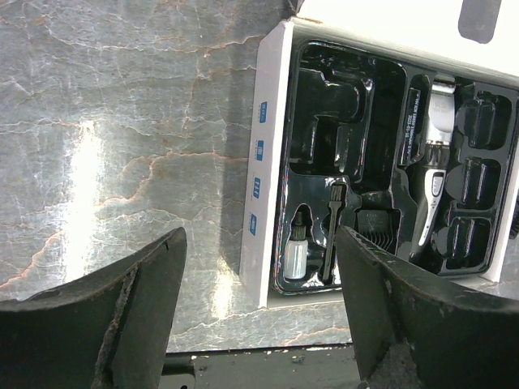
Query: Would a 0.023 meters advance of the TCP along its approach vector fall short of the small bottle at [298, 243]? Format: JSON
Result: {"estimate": true}
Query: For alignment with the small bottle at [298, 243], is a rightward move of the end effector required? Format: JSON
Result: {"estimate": true}
